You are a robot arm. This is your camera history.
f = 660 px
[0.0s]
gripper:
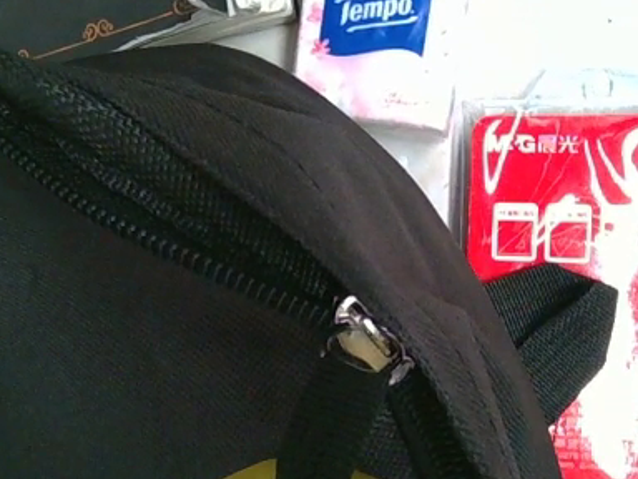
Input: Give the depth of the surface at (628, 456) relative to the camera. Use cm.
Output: Roughly 21.3 cm from the viewpoint.
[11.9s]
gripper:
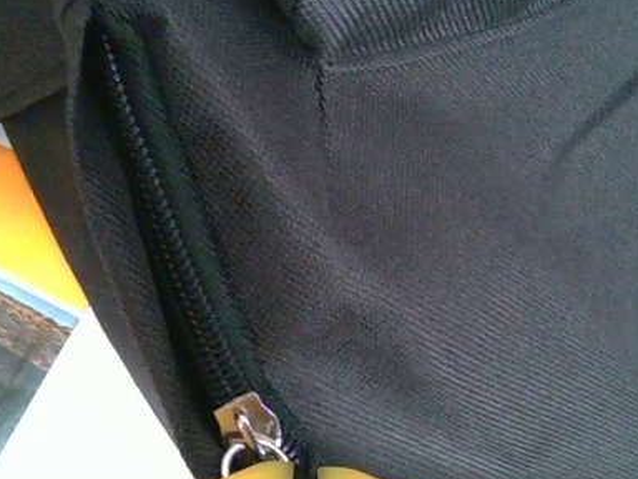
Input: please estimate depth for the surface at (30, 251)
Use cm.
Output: Close to 17.9 cm.
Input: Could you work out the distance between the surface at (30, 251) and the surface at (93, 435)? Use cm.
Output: My estimate is 5.7 cm.
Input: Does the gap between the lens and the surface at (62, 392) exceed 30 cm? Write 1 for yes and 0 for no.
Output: 0
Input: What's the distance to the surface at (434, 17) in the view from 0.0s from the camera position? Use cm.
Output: It's about 19.7 cm away.
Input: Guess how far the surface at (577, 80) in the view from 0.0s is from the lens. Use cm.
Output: The depth is 21.6 cm.
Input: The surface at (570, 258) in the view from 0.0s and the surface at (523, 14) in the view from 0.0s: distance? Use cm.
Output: The distance is about 8.1 cm.
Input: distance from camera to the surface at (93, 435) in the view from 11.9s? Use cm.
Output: Close to 19.1 cm.
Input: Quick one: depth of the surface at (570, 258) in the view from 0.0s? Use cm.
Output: Somewhere near 21.1 cm.
